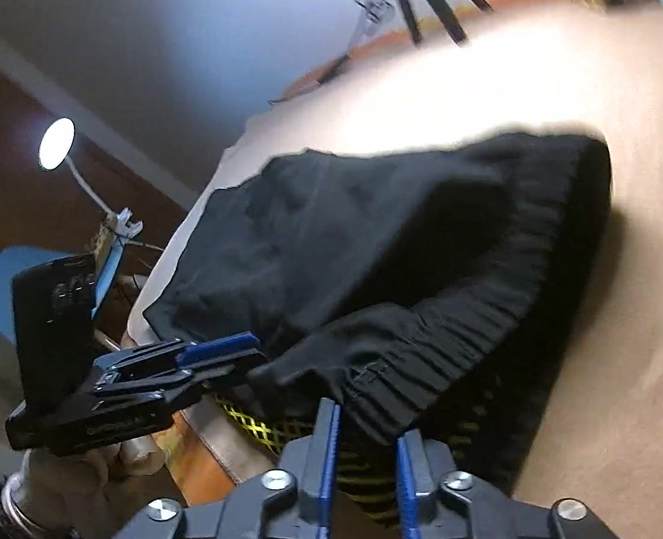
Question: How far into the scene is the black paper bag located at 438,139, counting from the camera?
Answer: can't see any black paper bag

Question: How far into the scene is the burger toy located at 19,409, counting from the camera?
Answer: not in this picture

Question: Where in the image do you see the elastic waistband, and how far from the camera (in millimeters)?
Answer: 454,332, 124 millimetres

